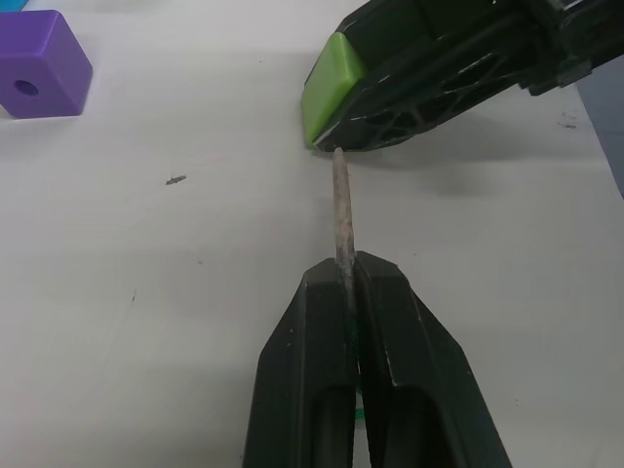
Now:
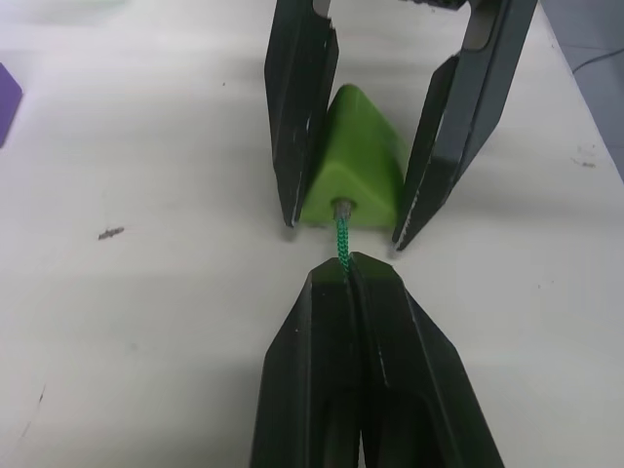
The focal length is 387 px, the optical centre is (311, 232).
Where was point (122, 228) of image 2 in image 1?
[184, 176]
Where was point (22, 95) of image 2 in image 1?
[93, 72]
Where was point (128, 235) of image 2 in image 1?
[189, 181]
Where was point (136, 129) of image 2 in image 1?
[190, 99]
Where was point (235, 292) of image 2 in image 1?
[277, 223]
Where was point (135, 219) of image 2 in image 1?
[194, 169]
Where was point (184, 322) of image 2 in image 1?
[238, 244]
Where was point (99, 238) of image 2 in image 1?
[167, 183]
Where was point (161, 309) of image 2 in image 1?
[219, 235]
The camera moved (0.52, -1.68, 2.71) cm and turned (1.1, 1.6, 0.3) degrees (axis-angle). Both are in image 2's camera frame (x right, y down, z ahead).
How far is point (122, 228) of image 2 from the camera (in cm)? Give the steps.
In image 1: (184, 176)
Lens distortion: small
With the camera's turn undone = (184, 176) rotated by (-1.1, -1.6, -0.3) degrees = (172, 184)
Shift in x = 172 - 122 = 50 px
Pixels from centre = 172 - 311 = -139 px
Depth = (focal length · move right - pixels from centre · move ahead) / shift = (387 · 0.52 - (-139) · 2.71) / 50 = (201.24 - (-376.69)) / 50 = 577.93 / 50 = 11.6 cm
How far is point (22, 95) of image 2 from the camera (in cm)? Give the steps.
In image 1: (93, 72)
Lens distortion: small
With the camera's turn undone = (93, 72) rotated by (-1.1, -1.6, -0.3) degrees = (79, 79)
Shift in x = 79 - 22 = 57 px
Pixels from centre = 79 - 311 = -232 px
Depth = (focal length · move right - pixels from centre · move ahead) / shift = (387 · 0.52 - (-232) · 2.71) / 57 = (201.24 - (-628.72)) / 57 = 829.96 / 57 = 14.6 cm
